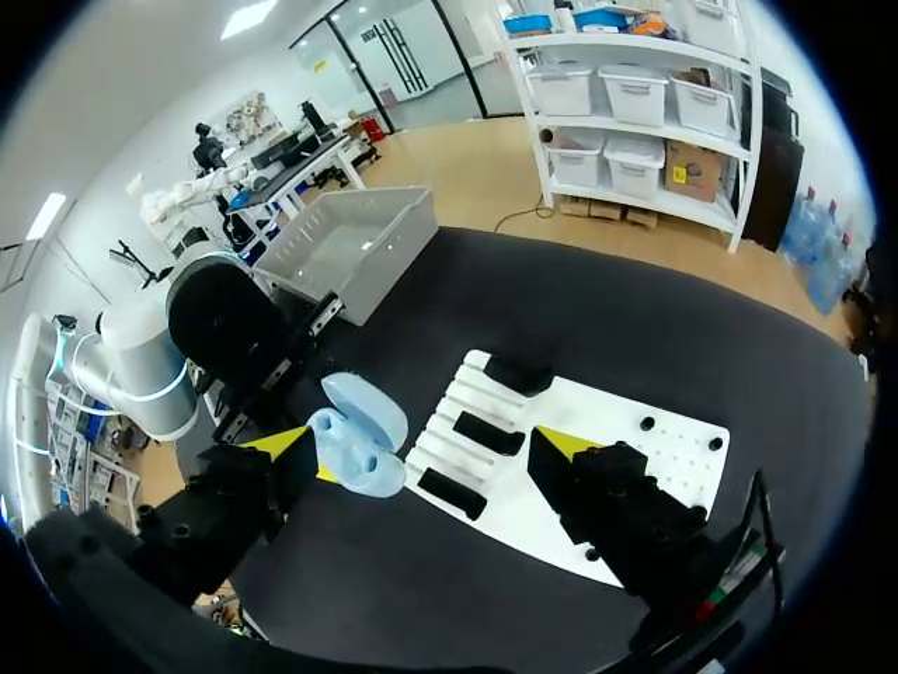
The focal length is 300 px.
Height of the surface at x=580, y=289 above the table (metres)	0.000
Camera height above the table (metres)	0.275
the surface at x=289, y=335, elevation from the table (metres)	0.171
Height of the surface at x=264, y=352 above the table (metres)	0.174
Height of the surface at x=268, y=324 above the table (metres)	0.183
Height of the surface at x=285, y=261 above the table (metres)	0.030
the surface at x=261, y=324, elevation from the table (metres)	0.187
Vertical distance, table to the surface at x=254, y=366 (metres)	0.175
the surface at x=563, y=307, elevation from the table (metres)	0.000
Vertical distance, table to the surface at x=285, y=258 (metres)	0.036
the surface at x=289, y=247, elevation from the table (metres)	0.046
